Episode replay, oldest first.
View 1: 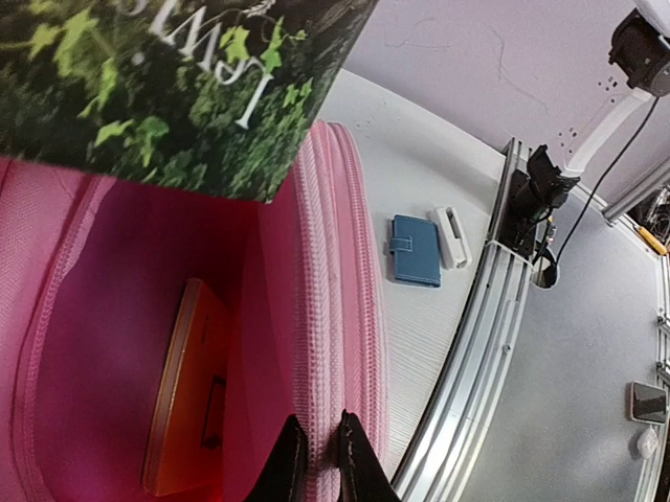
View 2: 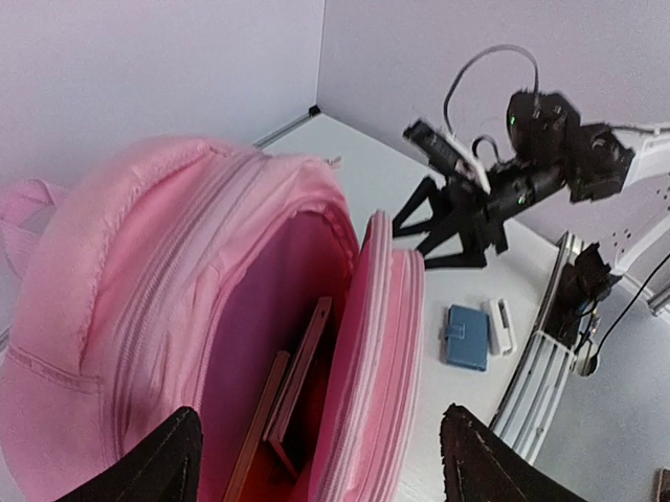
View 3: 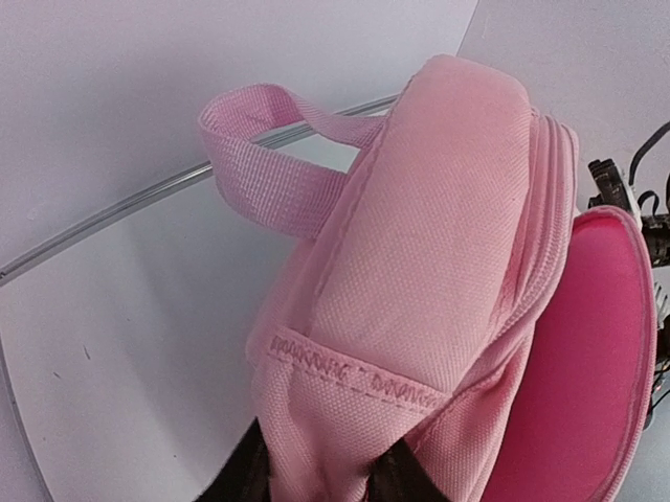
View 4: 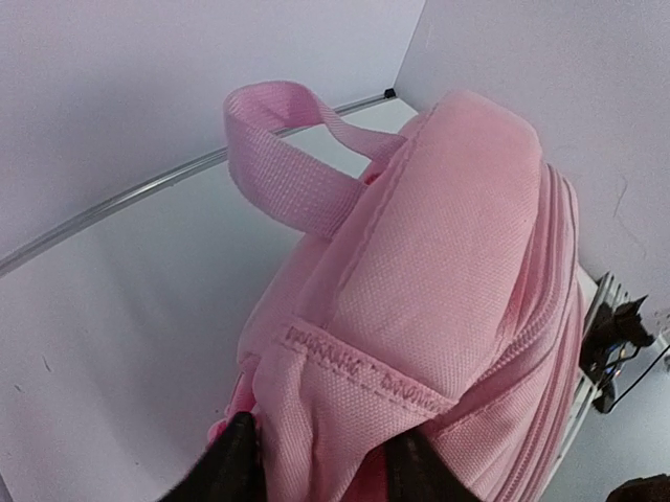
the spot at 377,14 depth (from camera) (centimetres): 65.5
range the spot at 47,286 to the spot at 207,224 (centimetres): 28.9
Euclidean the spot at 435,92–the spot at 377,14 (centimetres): 27.4
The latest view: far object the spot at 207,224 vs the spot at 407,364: spot at 207,224
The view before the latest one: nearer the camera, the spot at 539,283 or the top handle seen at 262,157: spot at 539,283
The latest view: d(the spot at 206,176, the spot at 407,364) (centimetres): 60.6
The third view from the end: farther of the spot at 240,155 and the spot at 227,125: spot at 227,125
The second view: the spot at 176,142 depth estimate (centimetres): 16.9
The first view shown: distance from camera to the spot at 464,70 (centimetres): 63.5
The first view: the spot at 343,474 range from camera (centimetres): 7.3
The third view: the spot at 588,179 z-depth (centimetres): 64.7
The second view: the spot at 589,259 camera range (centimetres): 50.9
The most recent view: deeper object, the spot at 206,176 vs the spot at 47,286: spot at 206,176
